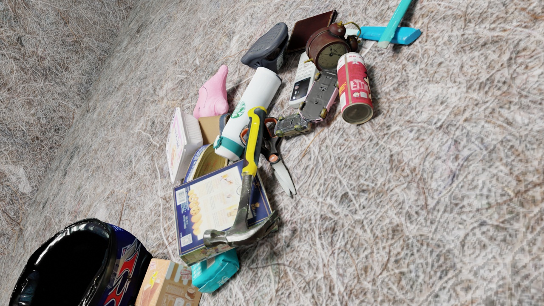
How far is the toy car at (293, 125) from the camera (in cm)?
78.6
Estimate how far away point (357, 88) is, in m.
0.670
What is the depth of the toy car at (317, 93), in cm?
75.5
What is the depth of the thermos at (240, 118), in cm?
90.1
